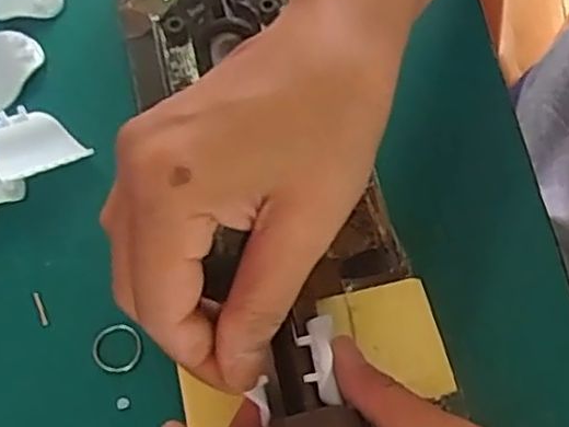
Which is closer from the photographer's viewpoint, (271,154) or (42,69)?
(271,154)

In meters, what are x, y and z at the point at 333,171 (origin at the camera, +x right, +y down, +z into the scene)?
(0.016, -0.012, 0.231)

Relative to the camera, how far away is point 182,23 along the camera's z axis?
1.102 feet

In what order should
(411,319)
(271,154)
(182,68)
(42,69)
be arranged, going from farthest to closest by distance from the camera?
(42,69) > (182,68) > (411,319) > (271,154)

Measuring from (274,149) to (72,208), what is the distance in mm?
147

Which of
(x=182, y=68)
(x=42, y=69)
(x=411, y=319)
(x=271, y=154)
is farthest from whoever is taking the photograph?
(x=42, y=69)

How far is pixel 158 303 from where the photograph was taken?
0.231 meters

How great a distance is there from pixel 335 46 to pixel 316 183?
42 mm

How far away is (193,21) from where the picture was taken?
1.108 ft

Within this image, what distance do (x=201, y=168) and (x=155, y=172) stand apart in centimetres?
1.3

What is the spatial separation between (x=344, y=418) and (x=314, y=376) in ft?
0.059

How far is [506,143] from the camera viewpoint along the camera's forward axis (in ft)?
1.092

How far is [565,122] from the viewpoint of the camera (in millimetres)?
420

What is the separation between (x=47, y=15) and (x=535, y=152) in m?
0.266

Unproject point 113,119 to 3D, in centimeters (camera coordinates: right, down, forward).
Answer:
(-7.8, -4.1, 35.5)

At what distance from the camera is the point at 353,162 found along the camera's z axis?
0.766 feet

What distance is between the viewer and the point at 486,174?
0.331m

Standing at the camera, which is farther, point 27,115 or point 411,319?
point 27,115

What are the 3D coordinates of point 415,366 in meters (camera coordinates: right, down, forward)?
(0.054, 0.063, 0.292)

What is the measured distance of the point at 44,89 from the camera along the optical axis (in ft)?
1.202

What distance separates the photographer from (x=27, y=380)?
1.037 ft

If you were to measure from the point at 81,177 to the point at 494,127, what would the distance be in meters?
0.187
